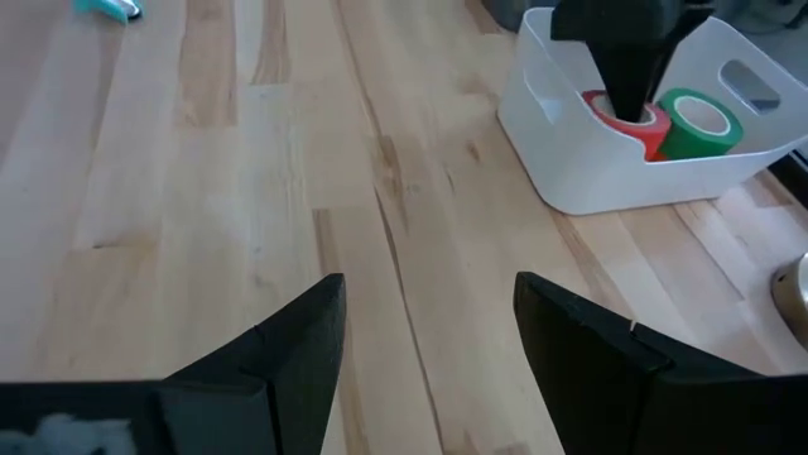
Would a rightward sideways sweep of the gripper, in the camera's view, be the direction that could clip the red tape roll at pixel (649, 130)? Yes.
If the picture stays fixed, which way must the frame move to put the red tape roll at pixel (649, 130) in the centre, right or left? Right.
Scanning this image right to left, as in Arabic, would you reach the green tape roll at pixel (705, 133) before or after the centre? Before.
